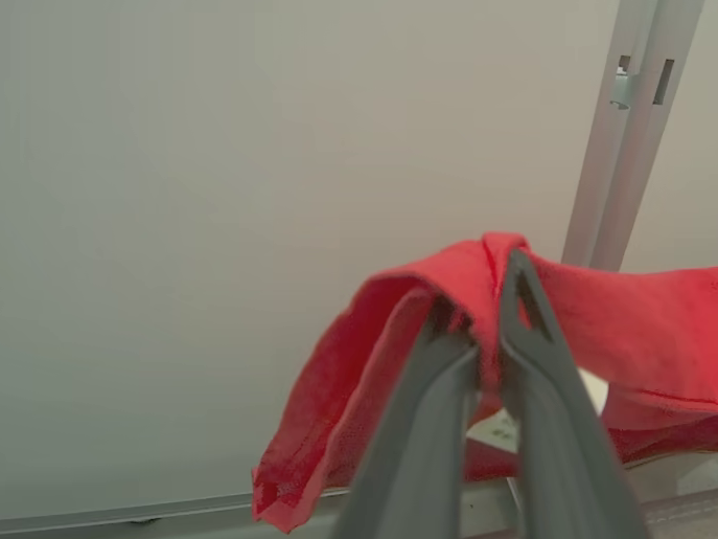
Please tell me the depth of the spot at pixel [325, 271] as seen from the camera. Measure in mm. 355 mm
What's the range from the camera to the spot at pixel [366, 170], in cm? 31.7 cm
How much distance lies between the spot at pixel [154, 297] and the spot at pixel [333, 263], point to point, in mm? 107 mm
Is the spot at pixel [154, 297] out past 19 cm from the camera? yep
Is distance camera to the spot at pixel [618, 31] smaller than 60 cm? yep
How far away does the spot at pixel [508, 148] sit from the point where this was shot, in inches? 13.0 in
